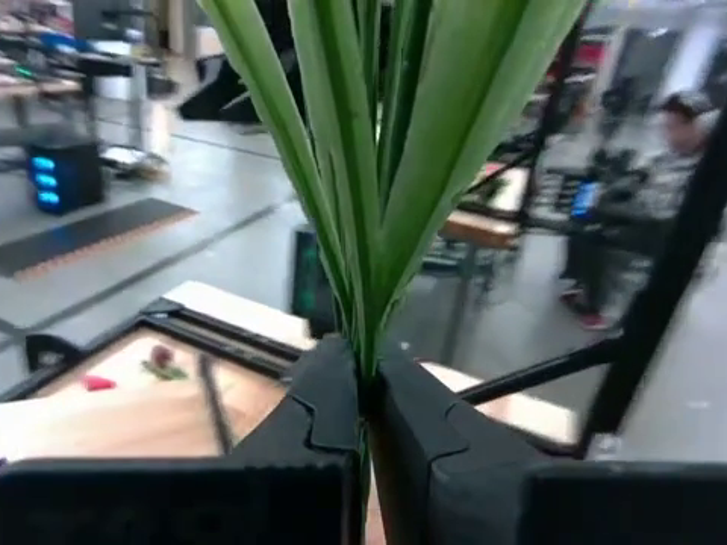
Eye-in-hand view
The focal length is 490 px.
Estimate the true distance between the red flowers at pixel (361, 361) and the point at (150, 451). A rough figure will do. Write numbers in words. forty-three centimetres
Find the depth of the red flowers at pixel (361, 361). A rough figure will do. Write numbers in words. nine centimetres
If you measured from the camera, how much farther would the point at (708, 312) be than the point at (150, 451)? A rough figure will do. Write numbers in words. three hundred two centimetres
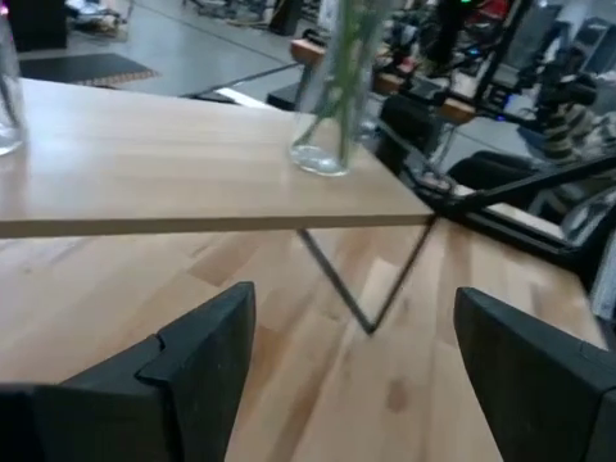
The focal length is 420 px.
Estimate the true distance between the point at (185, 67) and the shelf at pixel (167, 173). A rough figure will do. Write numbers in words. three hundred forty-five centimetres
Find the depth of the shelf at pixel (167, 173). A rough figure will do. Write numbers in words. twenty-nine centimetres
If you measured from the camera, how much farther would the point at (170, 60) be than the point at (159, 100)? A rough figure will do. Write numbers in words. three hundred three centimetres
